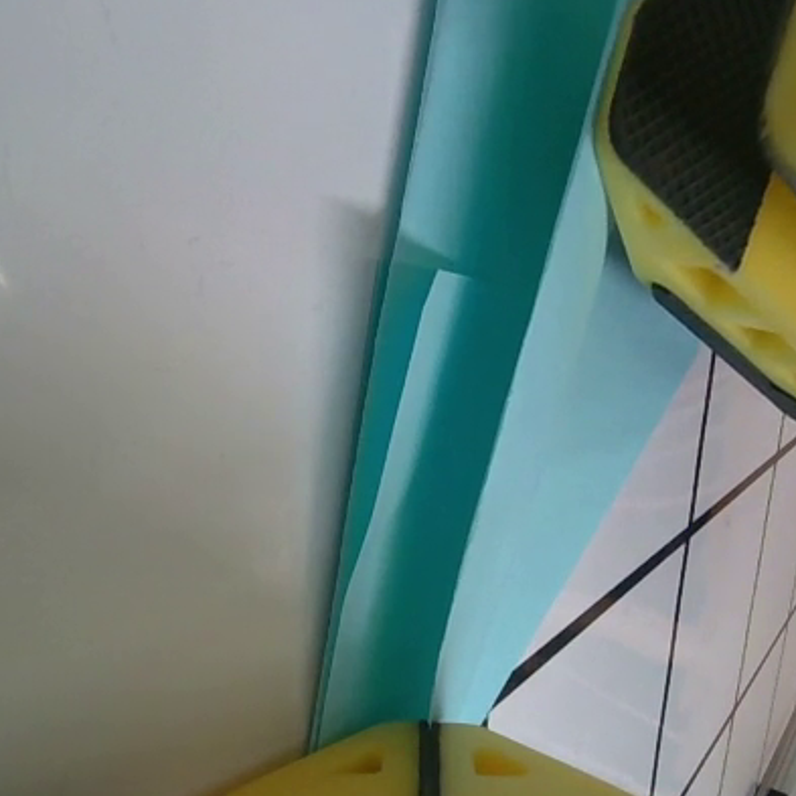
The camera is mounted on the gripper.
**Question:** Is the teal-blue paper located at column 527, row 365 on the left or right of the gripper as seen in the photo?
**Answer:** Should be right.

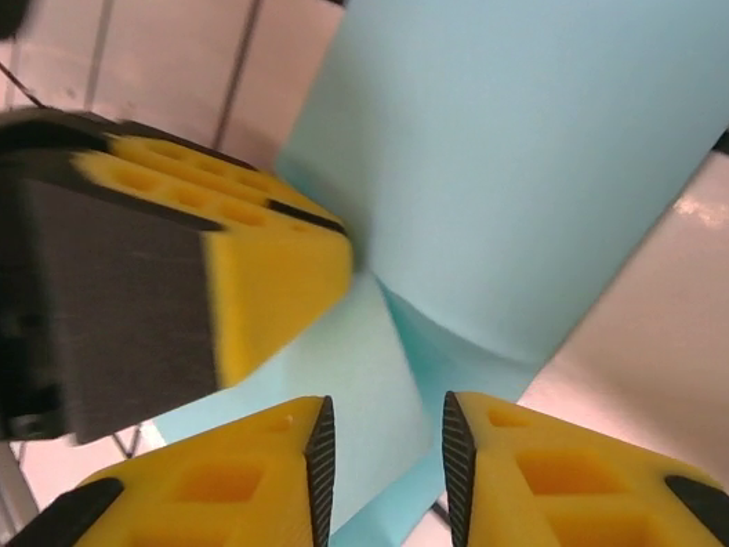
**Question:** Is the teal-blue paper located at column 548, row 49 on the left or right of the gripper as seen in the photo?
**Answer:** Should be right.

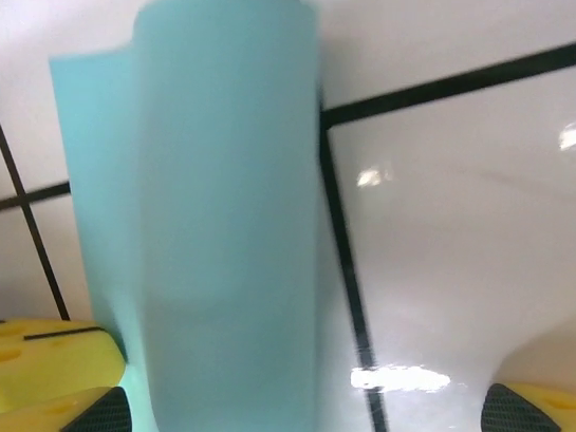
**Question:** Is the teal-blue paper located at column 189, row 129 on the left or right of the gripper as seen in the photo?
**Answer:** Should be left.

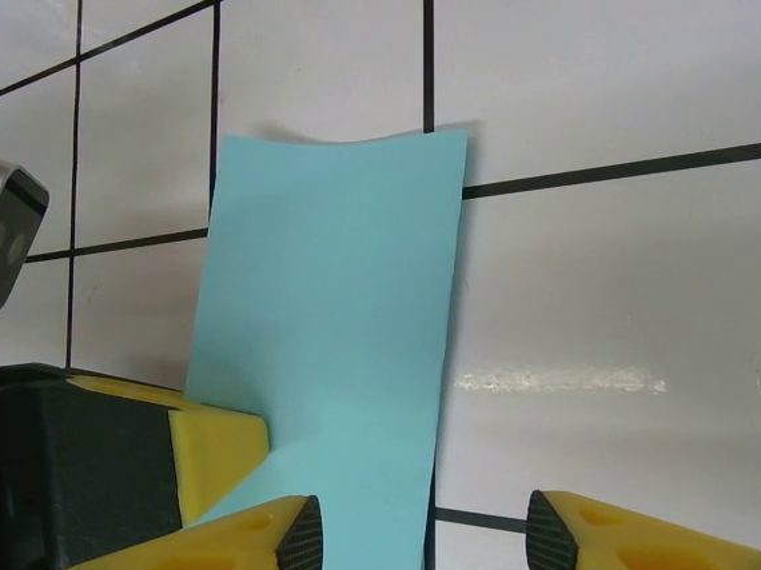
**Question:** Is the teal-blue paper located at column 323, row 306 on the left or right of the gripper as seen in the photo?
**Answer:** Should be left.

